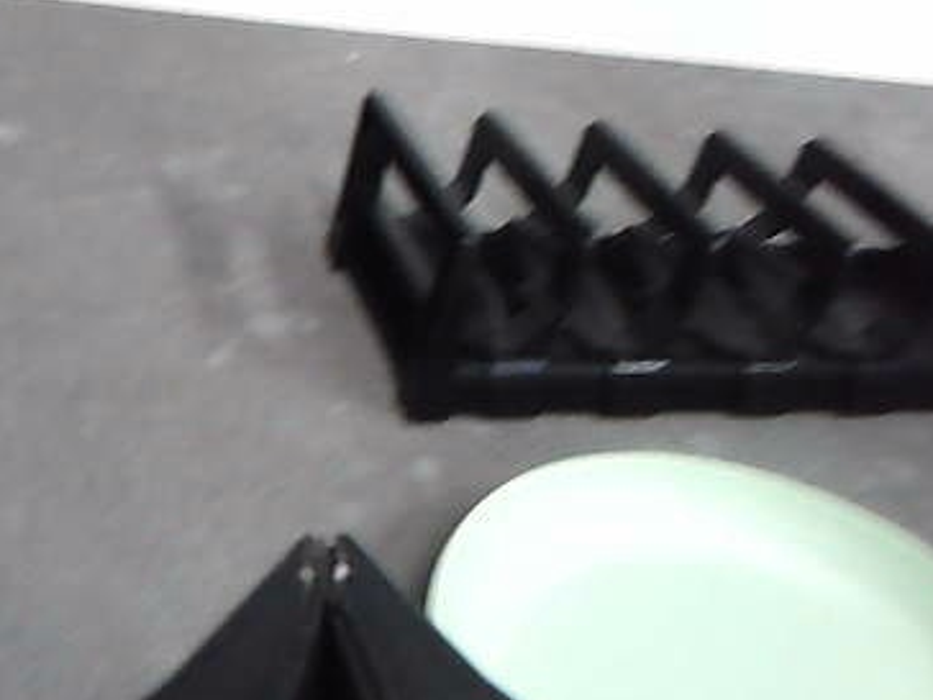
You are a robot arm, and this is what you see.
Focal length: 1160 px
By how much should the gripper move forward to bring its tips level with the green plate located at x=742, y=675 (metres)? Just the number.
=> 0.174
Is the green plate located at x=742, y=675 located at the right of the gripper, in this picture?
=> Yes.
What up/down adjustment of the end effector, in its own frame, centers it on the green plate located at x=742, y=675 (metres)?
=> 0.142 down
